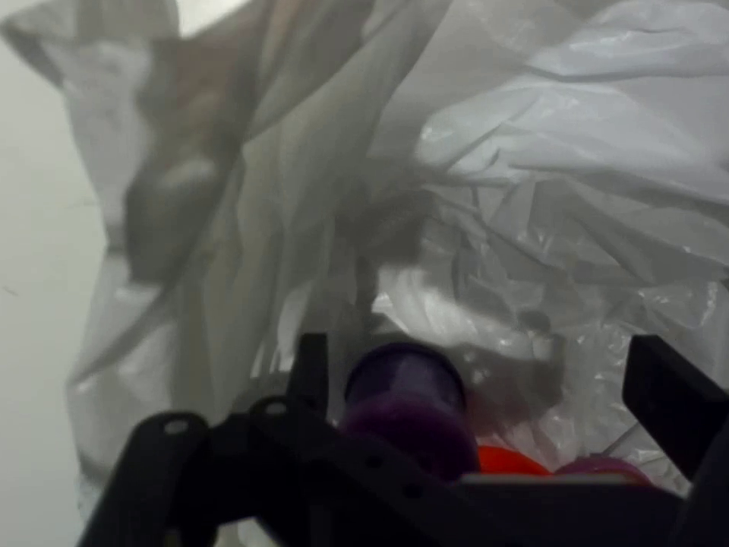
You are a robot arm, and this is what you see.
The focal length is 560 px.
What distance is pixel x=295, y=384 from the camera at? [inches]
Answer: Around 5.0 inches.
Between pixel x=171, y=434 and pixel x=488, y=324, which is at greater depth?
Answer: Pixel x=488, y=324 lies farther out.
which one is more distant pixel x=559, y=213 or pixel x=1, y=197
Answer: The farther one is pixel x=1, y=197.
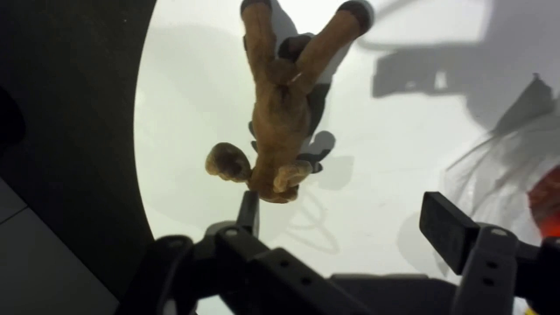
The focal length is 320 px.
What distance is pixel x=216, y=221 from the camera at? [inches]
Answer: Around 18.7 inches.
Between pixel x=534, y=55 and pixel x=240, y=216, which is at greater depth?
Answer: Pixel x=534, y=55 lies farther out.
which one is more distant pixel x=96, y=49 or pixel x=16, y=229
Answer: The farther one is pixel x=16, y=229.
